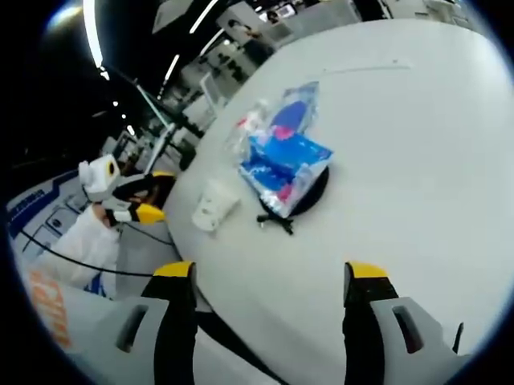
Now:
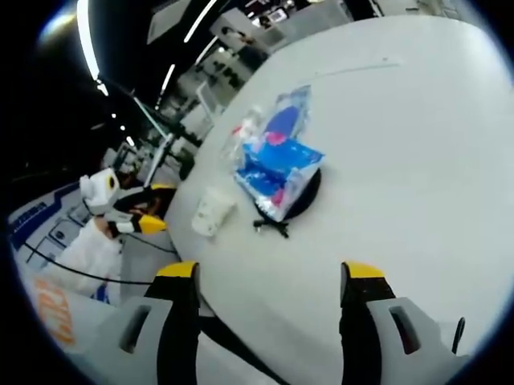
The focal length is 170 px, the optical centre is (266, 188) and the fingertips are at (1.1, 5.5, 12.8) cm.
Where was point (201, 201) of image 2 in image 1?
[203, 196]
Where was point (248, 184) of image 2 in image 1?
[253, 178]
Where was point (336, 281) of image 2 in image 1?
[339, 280]
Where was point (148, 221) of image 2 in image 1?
[146, 211]
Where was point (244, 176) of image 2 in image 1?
[249, 169]
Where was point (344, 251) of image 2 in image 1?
[349, 250]
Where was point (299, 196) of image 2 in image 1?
[306, 192]
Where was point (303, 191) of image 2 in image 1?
[311, 187]
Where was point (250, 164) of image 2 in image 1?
[255, 158]
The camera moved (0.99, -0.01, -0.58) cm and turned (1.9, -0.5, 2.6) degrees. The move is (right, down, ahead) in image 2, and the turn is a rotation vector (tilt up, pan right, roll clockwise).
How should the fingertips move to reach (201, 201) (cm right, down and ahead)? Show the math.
Same point in image 1: (203, 196)
Lens distortion: small
Without the rotation = (203, 196) rotated by (-1.9, 0.5, -2.6) degrees = (205, 204)
Disparity in x = 205 - 201 = 4 px, too small to triangulate
Depth by eye ≈ 29.3 cm
Right of the camera ≈ -11.8 cm
Down from the camera ≈ 2.5 cm
Offset = (right, down, depth) - fingertips = (-11.8, 2.5, 29.3) - (1.1, 5.5, 12.8) = (-12.9, -3.0, 16.5) cm
Between the fingers? no
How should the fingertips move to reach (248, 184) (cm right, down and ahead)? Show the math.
Same point in image 1: (253, 178)
Lens distortion: small
Without the rotation = (253, 178) rotated by (-1.9, 0.5, -2.6) degrees = (254, 184)
Disparity in x = 254 - 248 = 6 px, too small to triangulate
Depth by eye ≈ 26.4 cm
Right of the camera ≈ -2.7 cm
Down from the camera ≈ -0.5 cm
Offset = (right, down, depth) - fingertips = (-2.7, -0.5, 26.4) - (1.1, 5.5, 12.8) = (-3.8, -6.0, 13.6) cm
Between the fingers? no
